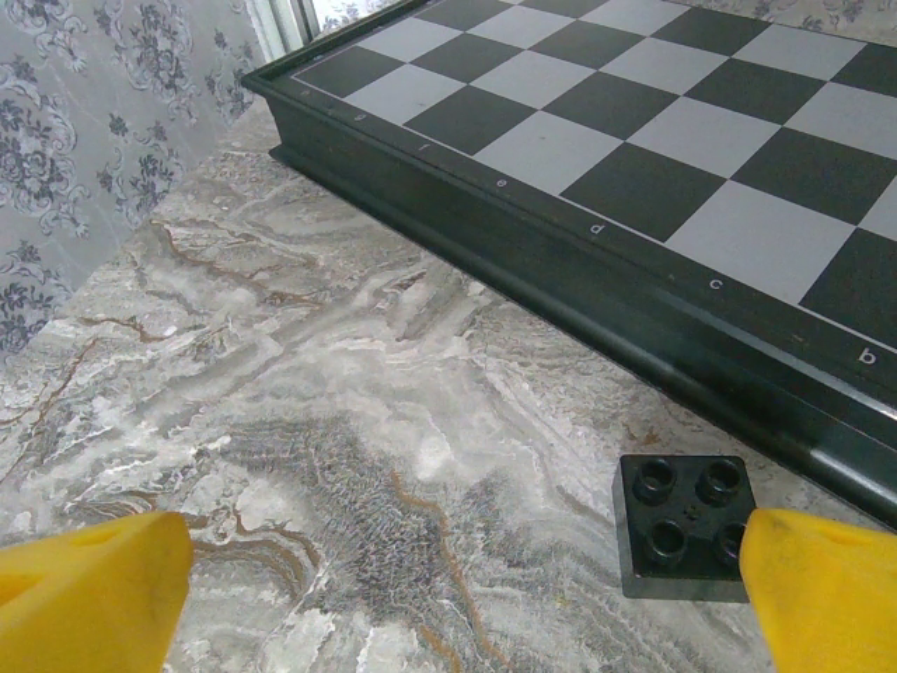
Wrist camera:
the checkerboard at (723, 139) lateral position vs fingertips: 4 inches right
the checkerboard height off gripper centerline, wrist view: 2 inches up
forward gap from the jaw tips along the tool axis to the checkerboard: 5 inches
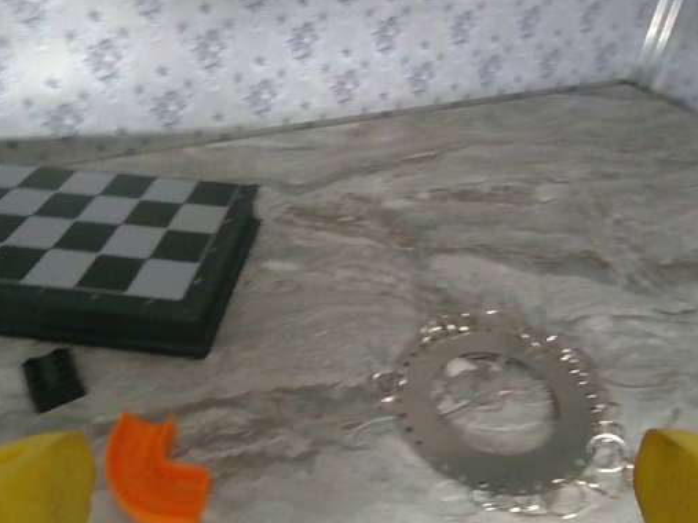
the checkerboard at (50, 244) lateral position vs fingertips: 10 inches left
forward gap from the jaw tips along the tool axis to the checkerboard: 12 inches
